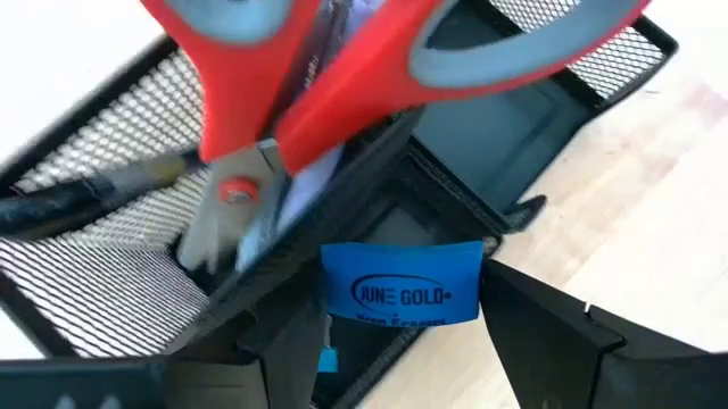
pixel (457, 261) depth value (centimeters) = 10
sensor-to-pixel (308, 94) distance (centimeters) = 9
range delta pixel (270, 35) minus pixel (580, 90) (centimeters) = -12
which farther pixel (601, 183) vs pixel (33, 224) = pixel (601, 183)
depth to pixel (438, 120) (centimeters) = 19
